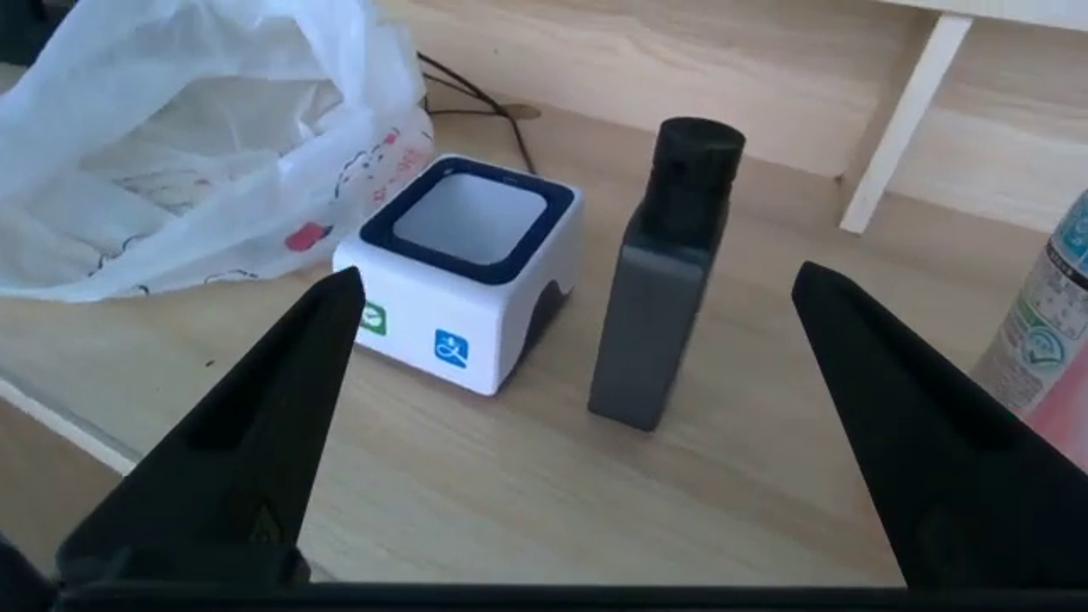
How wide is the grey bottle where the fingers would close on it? 3.5 cm
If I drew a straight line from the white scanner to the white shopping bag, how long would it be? 35.4 cm
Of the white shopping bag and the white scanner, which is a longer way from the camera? the white shopping bag
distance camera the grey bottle 22.0 cm
